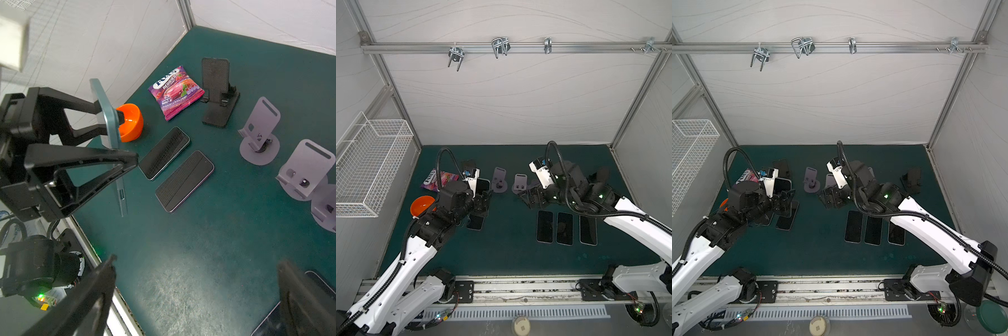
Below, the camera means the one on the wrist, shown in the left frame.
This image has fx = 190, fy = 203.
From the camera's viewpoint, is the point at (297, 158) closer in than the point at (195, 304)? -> Yes
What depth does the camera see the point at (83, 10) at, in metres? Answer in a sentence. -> The estimated depth of the point at (83, 10) from the camera is 0.522 meters.
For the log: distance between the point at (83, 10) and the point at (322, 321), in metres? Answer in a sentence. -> Measured point to point, the point at (83, 10) and the point at (322, 321) are 0.691 meters apart.
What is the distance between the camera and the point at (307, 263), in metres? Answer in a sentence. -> In camera coordinates, the point at (307, 263) has a depth of 0.293 meters.
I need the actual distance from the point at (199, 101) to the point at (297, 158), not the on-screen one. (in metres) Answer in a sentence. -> The distance separating the point at (199, 101) and the point at (297, 158) is roughly 0.322 meters.
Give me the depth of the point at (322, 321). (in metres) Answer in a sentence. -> Along the camera's viewing axis, the point at (322, 321) is 0.056 meters out.
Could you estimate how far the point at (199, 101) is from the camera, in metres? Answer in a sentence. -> The range from the camera to the point at (199, 101) is 0.541 meters.
